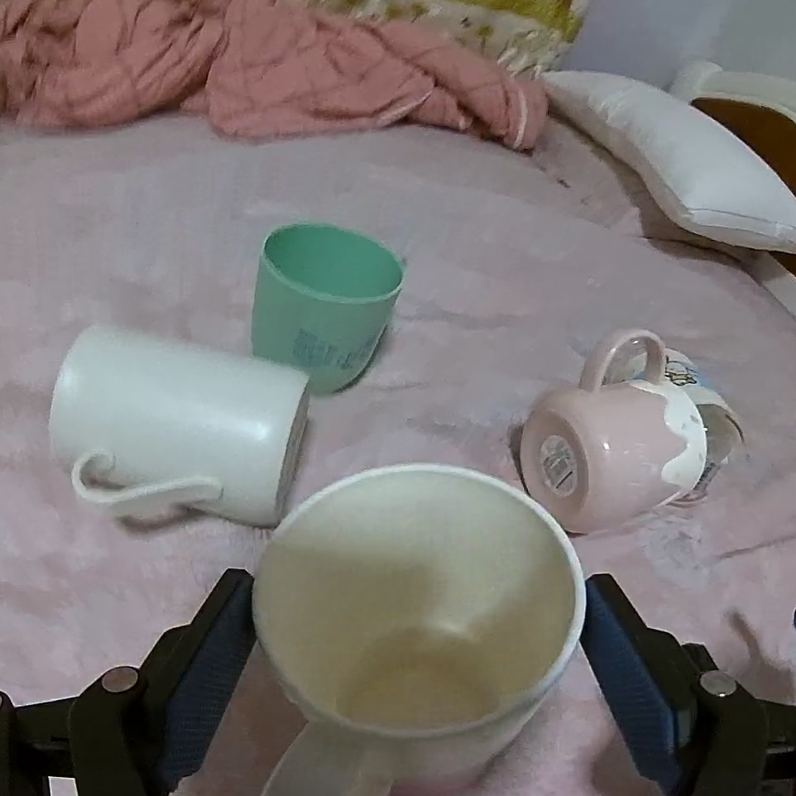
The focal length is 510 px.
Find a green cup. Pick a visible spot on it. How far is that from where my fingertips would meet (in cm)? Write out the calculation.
Where the fingertips would meet: pixel (413, 576), depth ≈ 13.1 cm
Green cup: pixel (345, 318), depth ≈ 28.0 cm
Ahead = object depth − fingertip depth = 28.0 − 13.1 = 14.9 cm
Right of the fingertips ≈ -3.9 cm
Down from the fingertips ≈ -10.6 cm
Distance = √(ahead² + right² + down²) = √(14.9² + (-3.9)² + (-10.6)²) = 18.7 cm
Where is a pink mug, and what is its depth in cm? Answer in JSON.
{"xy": [607, 453], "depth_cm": 25.0}
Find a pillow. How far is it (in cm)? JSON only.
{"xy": [699, 172], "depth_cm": 65.4}
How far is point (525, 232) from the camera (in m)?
0.63
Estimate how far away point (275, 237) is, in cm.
29.5
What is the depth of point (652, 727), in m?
0.07
